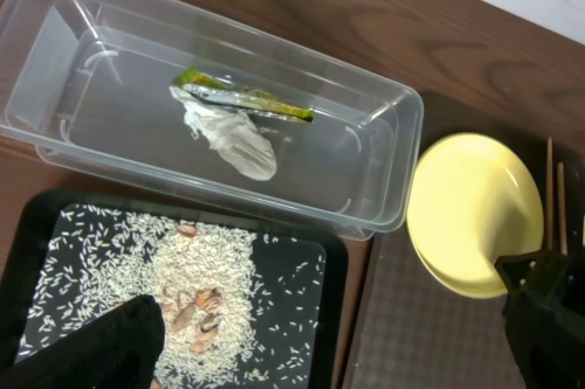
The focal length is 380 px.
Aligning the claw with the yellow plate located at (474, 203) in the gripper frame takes 172 millimeters to the right and 155 millimeters down.
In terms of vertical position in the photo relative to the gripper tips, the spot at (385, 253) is further up.
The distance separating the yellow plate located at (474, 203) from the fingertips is 399 millimeters.
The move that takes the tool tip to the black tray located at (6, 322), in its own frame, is 257 millimeters to the left, 162 millimeters down and 146 millimeters forward.
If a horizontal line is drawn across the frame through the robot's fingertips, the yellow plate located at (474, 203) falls above it.
